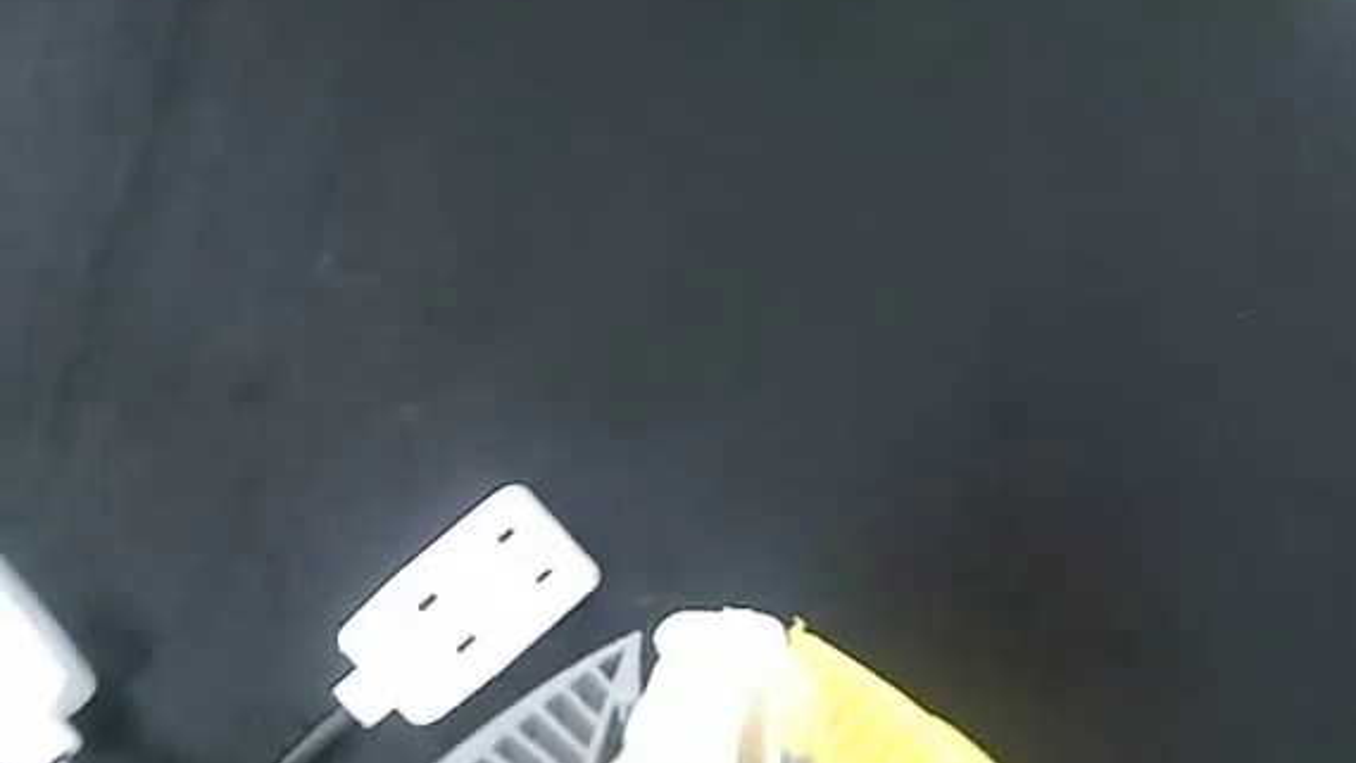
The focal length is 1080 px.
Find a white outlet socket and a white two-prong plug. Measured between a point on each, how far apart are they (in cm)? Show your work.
White outlet socket: pixel (469, 602), depth ≈ 24.1 cm
White two-prong plug: pixel (707, 733), depth ≈ 11.1 cm
Offset in the image plane ≈ 5.6 cm
Depth offset = 24.1 − 11.1 = 13.0 cm
Straight-line distance = √(offset in the image plane² + depth offset²) = √(5.6² + 13.0²) = 14.2 cm
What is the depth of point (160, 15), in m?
0.25
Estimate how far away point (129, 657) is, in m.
0.22
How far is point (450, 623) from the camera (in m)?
0.24
